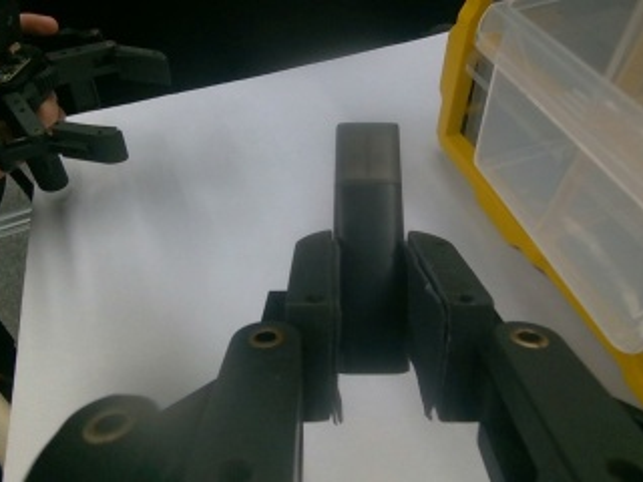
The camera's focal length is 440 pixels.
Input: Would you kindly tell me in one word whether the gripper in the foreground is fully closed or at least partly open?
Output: Open
Input: Check: the surface at 565,127 nearer than 3 inches to camera?
Output: No.
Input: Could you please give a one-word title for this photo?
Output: Gripping
Input: How far does the dark block at 368,189 lie from the point of view of this shot? Reply in plain English.
Output: Somewhere near 4.4 inches.
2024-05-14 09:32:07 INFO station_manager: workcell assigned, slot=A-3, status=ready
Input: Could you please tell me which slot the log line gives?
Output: Slot A-3
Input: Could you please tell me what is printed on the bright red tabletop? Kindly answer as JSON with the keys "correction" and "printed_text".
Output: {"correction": "The work surface is white or pale grey, not bright red.", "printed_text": null}
